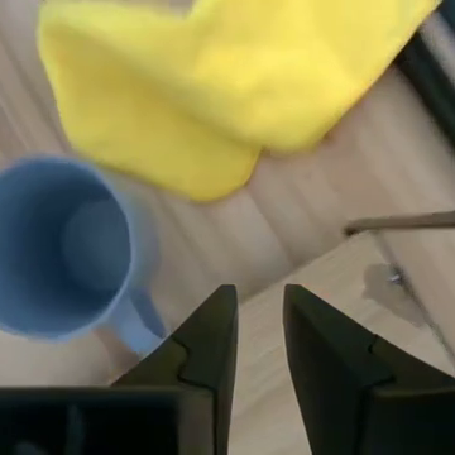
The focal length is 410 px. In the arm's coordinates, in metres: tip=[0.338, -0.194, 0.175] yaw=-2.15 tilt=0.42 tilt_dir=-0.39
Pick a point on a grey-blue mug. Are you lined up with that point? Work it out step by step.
Grey-blue mug: pixel (53, 247)
Going straight down, the gripper lands at: (265, 269)
Error right in the picture ≈ -0.151 m
Error up in the picture ≈ 0.015 m
Picture right, in the arm's axes = (cos(yaw), sin(yaw)) = (cos(-2.15), sin(-2.15)) = (-0.547, -0.837)
Picture up, in the arm's axes = (-sin(yaw), cos(yaw)) = (0.837, -0.547)
Move = error right × picture right + error up × picture up = -0.151 × (-0.547, -0.837) + 0.015 × (0.837, -0.547) = (0.095, 0.118) m
Target = tip + move = (0.338, -0.194) + (0.095, 0.118) = (0.433, -0.076) m
Length of the move = √(0.095² + 0.118²) = 0.151 m
Lined up (within 0.02 m)? 0.151 ≥ 0.02, so no
